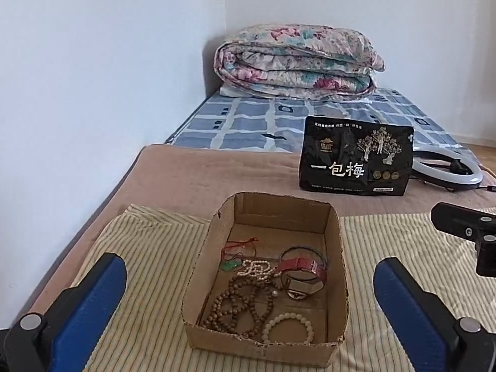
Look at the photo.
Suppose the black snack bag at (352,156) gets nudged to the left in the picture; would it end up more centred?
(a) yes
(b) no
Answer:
(a) yes
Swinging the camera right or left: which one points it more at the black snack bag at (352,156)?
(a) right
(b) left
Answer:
(a) right
